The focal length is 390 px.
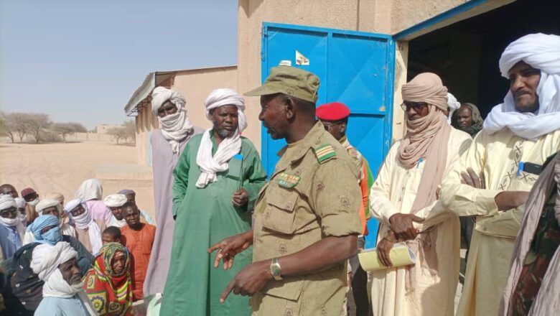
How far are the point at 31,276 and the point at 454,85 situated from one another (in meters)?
7.77

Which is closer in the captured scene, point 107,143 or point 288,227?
point 288,227

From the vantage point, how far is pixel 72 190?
15.9 m

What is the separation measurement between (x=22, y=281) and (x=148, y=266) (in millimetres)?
1207

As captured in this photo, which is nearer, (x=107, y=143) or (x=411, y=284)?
(x=411, y=284)

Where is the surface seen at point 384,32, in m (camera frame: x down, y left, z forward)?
(-1.52, -1.27, 4.78)

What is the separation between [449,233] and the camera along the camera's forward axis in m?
2.50

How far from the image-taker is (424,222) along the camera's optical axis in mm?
2416

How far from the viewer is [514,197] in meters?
1.82

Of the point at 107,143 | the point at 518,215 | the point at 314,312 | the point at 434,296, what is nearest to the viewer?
the point at 314,312

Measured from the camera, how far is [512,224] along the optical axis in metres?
1.90

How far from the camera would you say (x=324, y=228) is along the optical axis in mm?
1468

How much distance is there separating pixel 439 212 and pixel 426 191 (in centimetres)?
17

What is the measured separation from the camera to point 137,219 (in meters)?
4.41

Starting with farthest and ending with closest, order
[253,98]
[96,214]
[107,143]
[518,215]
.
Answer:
[107,143] → [253,98] → [96,214] → [518,215]

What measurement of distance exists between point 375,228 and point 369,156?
884 mm

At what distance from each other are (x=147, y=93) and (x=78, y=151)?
2753cm

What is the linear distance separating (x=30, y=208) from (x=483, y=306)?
20.0 ft

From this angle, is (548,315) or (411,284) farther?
(411,284)

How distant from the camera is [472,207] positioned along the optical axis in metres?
2.01

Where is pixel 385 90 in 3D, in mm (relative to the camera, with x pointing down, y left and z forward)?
(-821, -1281, 4770)

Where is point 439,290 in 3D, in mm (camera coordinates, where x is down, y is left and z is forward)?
(826, -996, 2459)

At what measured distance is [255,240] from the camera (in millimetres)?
1708
